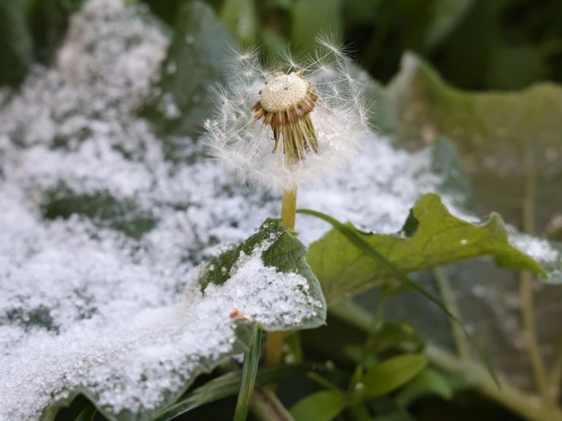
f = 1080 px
The breadth of the green stem at (x=529, y=282) is about 0.4 centimetres.
The green stem at (x=529, y=282) lies at roughly 33.6 centimetres from the camera.
